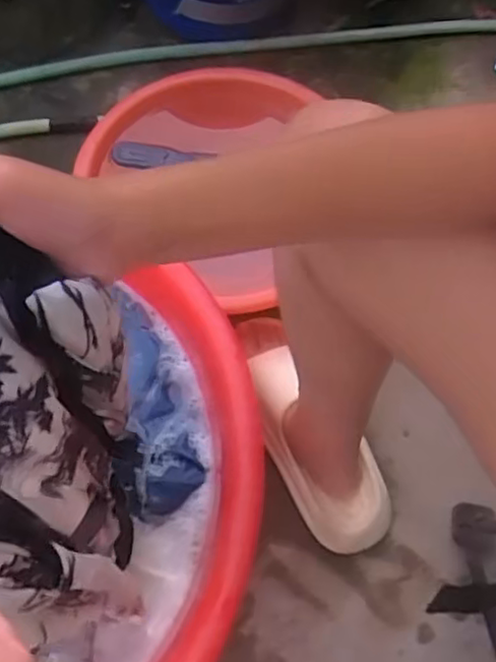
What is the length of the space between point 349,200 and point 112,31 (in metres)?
0.865

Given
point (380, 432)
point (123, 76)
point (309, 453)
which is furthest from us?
point (123, 76)

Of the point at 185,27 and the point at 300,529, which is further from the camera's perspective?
the point at 185,27

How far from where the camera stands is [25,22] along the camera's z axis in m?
0.996

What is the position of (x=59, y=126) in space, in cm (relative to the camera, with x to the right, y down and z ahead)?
(-28.7, -31.1, 93.8)

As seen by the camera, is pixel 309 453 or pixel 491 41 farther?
pixel 491 41

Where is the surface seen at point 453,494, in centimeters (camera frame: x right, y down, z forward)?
(21.8, 16.8, 76.0)

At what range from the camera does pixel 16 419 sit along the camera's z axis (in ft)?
1.003

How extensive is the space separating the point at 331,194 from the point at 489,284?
17.1 cm

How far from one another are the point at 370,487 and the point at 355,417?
6.28 inches

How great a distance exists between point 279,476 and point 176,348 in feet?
0.597

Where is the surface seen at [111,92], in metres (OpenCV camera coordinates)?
(-0.214, -0.373, 0.960)

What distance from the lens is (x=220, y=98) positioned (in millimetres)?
845

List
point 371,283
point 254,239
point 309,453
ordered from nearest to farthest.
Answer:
point 254,239, point 371,283, point 309,453

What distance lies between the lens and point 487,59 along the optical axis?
995 mm

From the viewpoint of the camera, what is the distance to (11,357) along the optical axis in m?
0.281

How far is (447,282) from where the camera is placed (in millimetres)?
429

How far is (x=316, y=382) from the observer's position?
559 mm

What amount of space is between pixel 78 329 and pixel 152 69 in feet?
2.612

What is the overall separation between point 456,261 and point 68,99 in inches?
29.62

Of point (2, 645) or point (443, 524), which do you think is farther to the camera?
point (443, 524)

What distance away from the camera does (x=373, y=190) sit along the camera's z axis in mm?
313

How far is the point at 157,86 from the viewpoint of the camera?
82.7 cm
